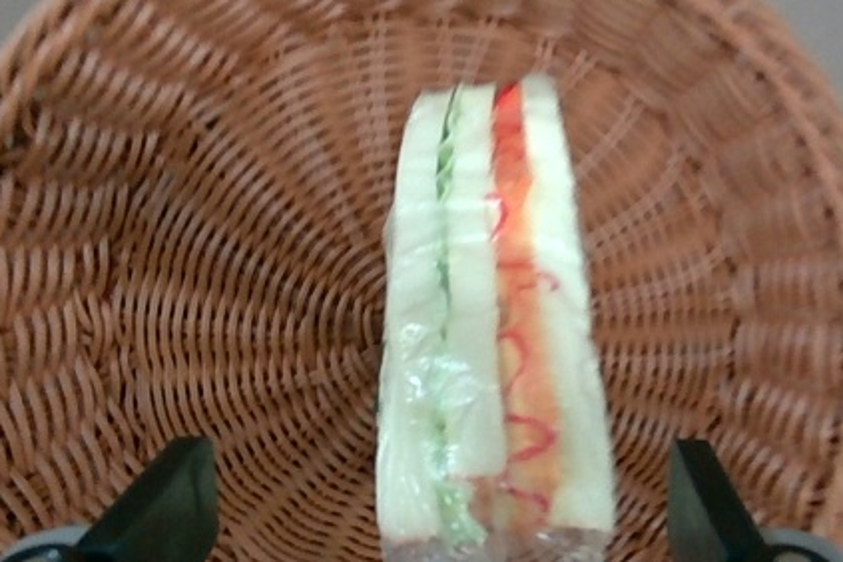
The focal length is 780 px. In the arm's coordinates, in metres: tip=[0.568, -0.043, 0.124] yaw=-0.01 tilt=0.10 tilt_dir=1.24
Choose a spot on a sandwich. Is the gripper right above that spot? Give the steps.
Sandwich: pixel (491, 335)
Spot straight below the gripper: (448, 451)
Gap right in the picture ~ 0.009 m
Gap up in the picture ~ 0.021 m
Picture right, in the arm's axes = (cos(yaw), sin(yaw)) = (cos(-0.01), sin(-0.01)) = (1.000, -0.010)
Picture up, in the arm's axes = (-sin(yaw), cos(yaw)) = (0.010, 1.000)
Move = gap right * picture right + gap up * picture up = 0.009 * (1.000, -0.010) + 0.021 * (0.010, 1.000) = (0.009, 0.021) m
Goal = tip + move = (0.568, -0.043) + (0.009, 0.021) = (0.577, -0.022) m
Distance to move = sqrt(0.009**2 + 0.021**2) = 0.023 m
Lined up (within 0.02 m)? 0.023 >= 0.02, so no
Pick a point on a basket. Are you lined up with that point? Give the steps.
Basket: pixel (124, 216)
Spot straight below the gripper: (448, 451)
Gap right in the picture ~ -0.115 m
Gap up in the picture ~ 0.042 m
Picture right, in the arm's axes = (cos(yaw), sin(yaw)) = (cos(-0.01), sin(-0.01)) = (1.000, -0.010)
Picture up, in the arm's axes = (-sin(yaw), cos(yaw)) = (0.010, 1.000)
Move = gap right * picture right + gap up * picture up = -0.115 * (1.000, -0.010) + 0.042 * (0.010, 1.000) = (-0.115, 0.043) m
Goal = tip + move = (0.568, -0.043) + (-0.115, 0.043) = (0.453, 0.000) m
Distance to move = sqrt((-0.115)**2 + 0.043**2) = 0.123 m
Lined up (within 0.02 m)? 0.123 >= 0.02, so no
